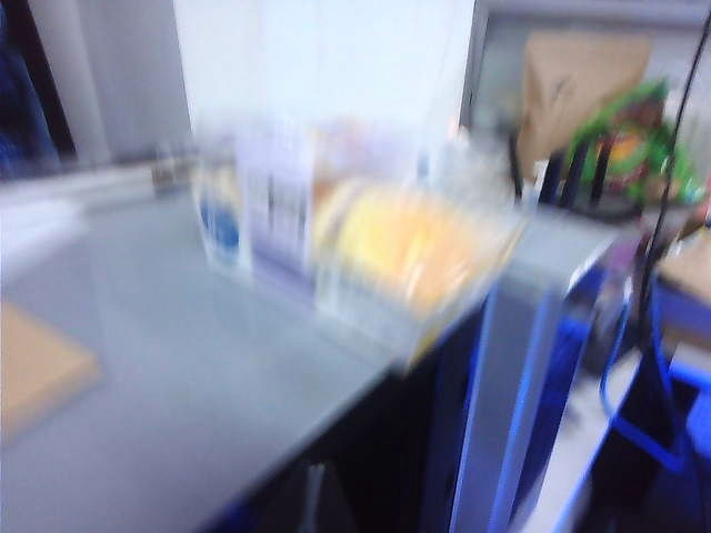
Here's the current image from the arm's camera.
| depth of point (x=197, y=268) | 0.234 m |
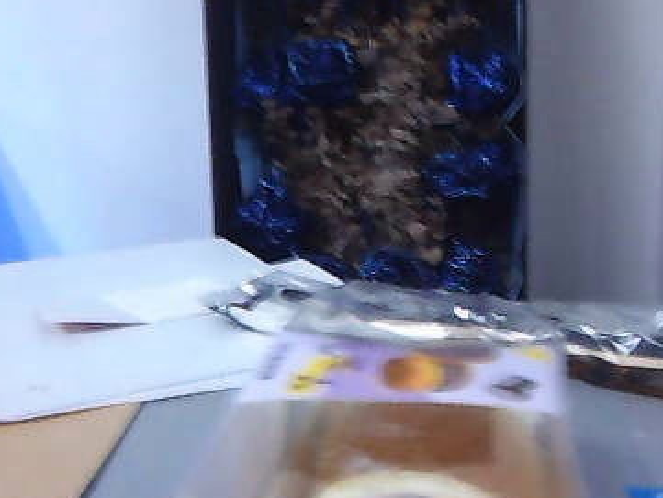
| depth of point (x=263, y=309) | 0.369 m |
